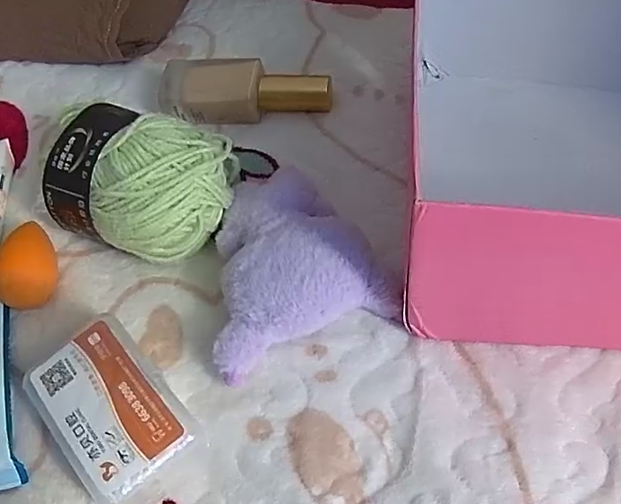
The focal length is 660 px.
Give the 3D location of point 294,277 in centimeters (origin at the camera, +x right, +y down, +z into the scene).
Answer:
(-0.8, 1.2, 31.5)

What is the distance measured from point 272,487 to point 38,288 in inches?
6.71

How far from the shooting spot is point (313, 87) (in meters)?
0.41

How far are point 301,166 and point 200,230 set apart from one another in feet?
0.29

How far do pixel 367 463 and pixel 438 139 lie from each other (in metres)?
0.21

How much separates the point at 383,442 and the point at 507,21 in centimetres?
26.6

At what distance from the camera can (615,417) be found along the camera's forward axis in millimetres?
297

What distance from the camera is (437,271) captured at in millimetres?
277

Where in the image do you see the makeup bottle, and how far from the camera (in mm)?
(242, 91), 412 mm

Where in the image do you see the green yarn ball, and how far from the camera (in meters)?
[157,197], 0.320 meters

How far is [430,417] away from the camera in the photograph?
0.999ft

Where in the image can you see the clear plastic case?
(112,412)

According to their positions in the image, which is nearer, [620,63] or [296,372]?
[296,372]

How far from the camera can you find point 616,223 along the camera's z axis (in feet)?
0.76

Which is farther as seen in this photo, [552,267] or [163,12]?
[163,12]

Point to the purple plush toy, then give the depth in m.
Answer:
(287, 273), 0.316 m

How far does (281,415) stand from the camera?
1.020 ft

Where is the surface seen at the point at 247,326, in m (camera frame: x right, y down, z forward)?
(-0.030, 0.035, 0.317)

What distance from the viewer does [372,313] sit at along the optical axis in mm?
339

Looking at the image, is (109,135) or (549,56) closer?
(109,135)

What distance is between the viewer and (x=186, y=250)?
340 millimetres

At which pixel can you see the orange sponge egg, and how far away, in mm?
(24,277), 344 mm
